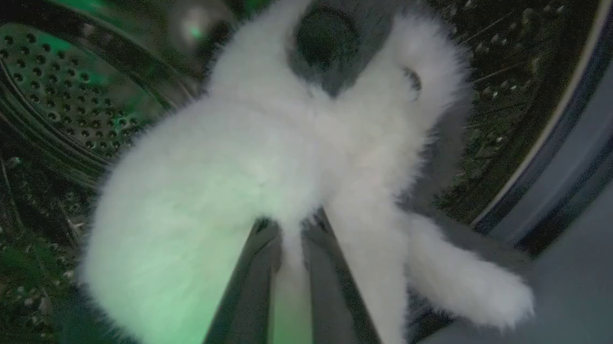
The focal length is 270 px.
<question>I want to know how far the spot at x=568, y=301 is from the camera. [cm] Number only.</question>
<answer>11.3</answer>
<question>What is the depth value of the spot at x=533, y=240 (cm)? Number only.</question>
<answer>12.7</answer>
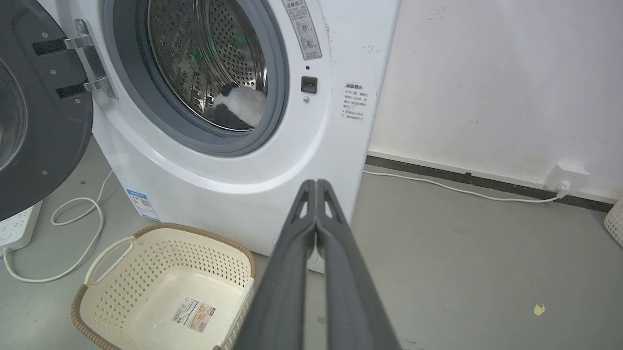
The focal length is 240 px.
<question>I want to know how far the spot at x=402, y=157 is from the camera. [cm] Number only.</question>
<answer>92.2</answer>
<question>What is the depth value of the spot at x=200, y=88 (cm)? Number only.</question>
<answer>56.8</answer>
